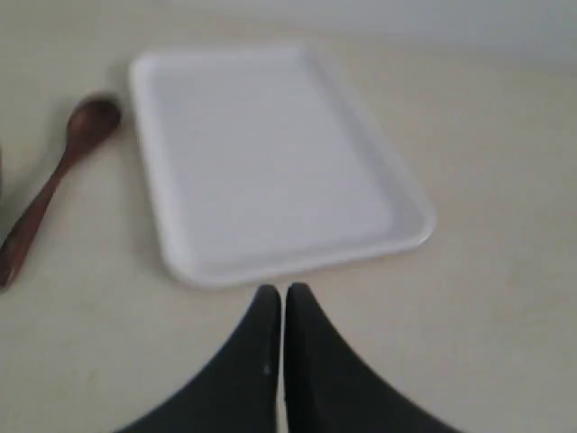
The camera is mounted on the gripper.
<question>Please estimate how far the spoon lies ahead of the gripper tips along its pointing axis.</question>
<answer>25.2 centimetres</answer>
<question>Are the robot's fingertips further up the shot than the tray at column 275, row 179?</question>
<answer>no</answer>
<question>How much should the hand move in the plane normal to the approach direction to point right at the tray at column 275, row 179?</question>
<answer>left by 0.6 centimetres, down by 3.5 centimetres</answer>
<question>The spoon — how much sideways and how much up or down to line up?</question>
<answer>left by 14.6 centimetres, up by 0.8 centimetres</answer>
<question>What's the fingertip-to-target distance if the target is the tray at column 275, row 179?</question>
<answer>22.8 centimetres</answer>
